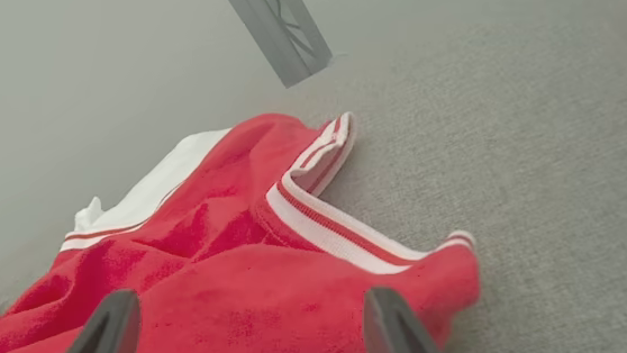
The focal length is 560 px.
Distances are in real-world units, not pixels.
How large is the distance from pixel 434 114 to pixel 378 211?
60mm

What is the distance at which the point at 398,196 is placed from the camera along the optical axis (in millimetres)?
220

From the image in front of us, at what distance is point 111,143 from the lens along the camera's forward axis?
740 millimetres

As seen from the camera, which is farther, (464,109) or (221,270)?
(464,109)

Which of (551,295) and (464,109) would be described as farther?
(464,109)

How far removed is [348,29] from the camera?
682 mm

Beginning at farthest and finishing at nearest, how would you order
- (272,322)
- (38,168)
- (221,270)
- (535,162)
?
(38,168) > (535,162) > (221,270) > (272,322)

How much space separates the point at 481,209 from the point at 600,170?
0.036 metres

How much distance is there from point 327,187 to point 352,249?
7.0 centimetres

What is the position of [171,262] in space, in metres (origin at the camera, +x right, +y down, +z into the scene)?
(-0.063, 0.039, 0.241)

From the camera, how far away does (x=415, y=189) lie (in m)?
0.218

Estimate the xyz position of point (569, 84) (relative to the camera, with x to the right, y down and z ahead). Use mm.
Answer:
(94, -33, 222)

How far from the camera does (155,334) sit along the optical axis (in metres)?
0.160

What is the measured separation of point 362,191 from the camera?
234 millimetres

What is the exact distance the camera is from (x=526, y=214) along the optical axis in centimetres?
18.2

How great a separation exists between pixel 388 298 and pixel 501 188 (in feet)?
0.359

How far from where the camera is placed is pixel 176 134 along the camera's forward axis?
2.416 ft
